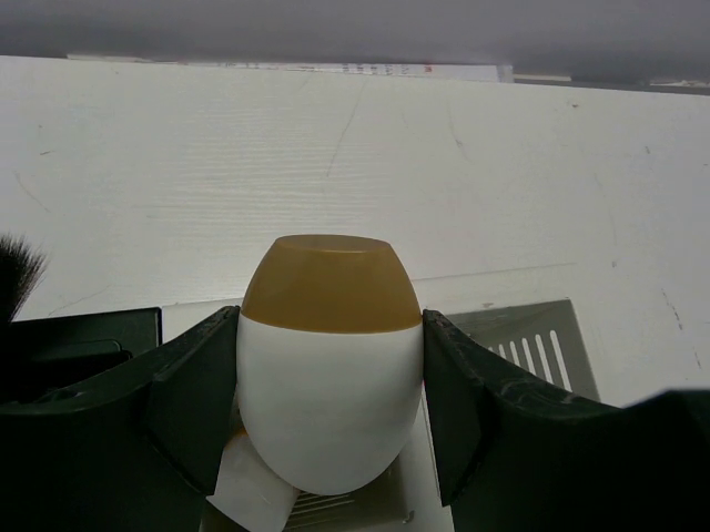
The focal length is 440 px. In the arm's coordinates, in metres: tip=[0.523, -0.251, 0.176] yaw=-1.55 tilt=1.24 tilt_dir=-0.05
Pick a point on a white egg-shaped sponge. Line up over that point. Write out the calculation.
White egg-shaped sponge: at (331, 377)
Where the gripper would land: (331, 319)
Error right in the image ≈ -0.003 m
Error up in the image ≈ -0.023 m
Image right, in the arm's axes = (cos(yaw), sin(yaw)) = (cos(-1.55), sin(-1.55)) = (0.021, -1.000)
Image up, in the arm's axes = (-sin(yaw), cos(yaw)) = (1.000, 0.021)
Move = error right × image right + error up × image up = -0.003 × (0.021, -1.000) + (-0.023) × (1.000, 0.021) = (-0.023, 0.003) m
Goal = tip + move = (0.523, -0.251) + (-0.023, 0.003) = (0.500, -0.248) m
Length of the move = √((-0.023)² + 0.003²) = 0.023 m
Lined up before moving (within 0.02 m)? 0.023 ≥ 0.02, so no
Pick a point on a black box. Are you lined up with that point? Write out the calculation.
Black box: at (67, 346)
Where the gripper would land: (331, 319)
Error right in the image ≈ -0.092 m
Error up in the image ≈ -0.009 m
Image right, in the arm's axes = (cos(yaw), sin(yaw)) = (cos(-1.55), sin(-1.55)) = (0.021, -1.000)
Image up, in the arm's axes = (-sin(yaw), cos(yaw)) = (1.000, 0.021)
Move = error right × image right + error up × image up = -0.092 × (0.021, -1.000) + (-0.009) × (1.000, 0.021) = (-0.011, 0.092) m
Goal = tip + move = (0.523, -0.251) + (-0.011, 0.092) = (0.512, -0.159) m
Length of the move = √((-0.011)² + 0.092²) = 0.093 m
Lined up (within 0.02 m)? 0.093 ≥ 0.02, so no
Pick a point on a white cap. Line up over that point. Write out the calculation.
White cap: at (250, 497)
Where the gripper would land: (331, 319)
Error right in the image ≈ -0.023 m
Error up in the image ≈ -0.057 m
Image right, in the arm's axes = (cos(yaw), sin(yaw)) = (cos(-1.55), sin(-1.55)) = (0.021, -1.000)
Image up, in the arm's axes = (-sin(yaw), cos(yaw)) = (1.000, 0.021)
Move = error right × image right + error up × image up = -0.023 × (0.021, -1.000) + (-0.057) × (1.000, 0.021) = (-0.057, 0.022) m
Goal = tip + move = (0.523, -0.251) + (-0.057, 0.022) = (0.466, -0.229) m
Length of the move = √((-0.057)² + 0.022²) = 0.061 m
Lined up before moving (within 0.02 m)? 0.061 ≥ 0.02, so no
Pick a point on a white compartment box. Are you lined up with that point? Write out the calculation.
White compartment box: at (538, 338)
Where the gripper would land: (331, 319)
Error right in the image ≈ 0.115 m
Error up in the image ≈ 0.008 m, after correcting for the viewing angle (in raw pixels, the point is below the landing spot)
Image right, in the arm's axes = (cos(yaw), sin(yaw)) = (cos(-1.55), sin(-1.55)) = (0.021, -1.000)
Image up, in the arm's axes = (-sin(yaw), cos(yaw)) = (1.000, 0.021)
Move = error right × image right + error up × image up = 0.115 × (0.021, -1.000) + 0.008 × (1.000, 0.021) = (0.010, -0.115) m
Goal = tip + move = (0.523, -0.251) + (0.010, -0.115) = (0.533, -0.366) m
Length of the move = √(0.010² + (-0.115)²) = 0.115 m
Lined up (within 0.02 m)? 0.115 ≥ 0.02, so no
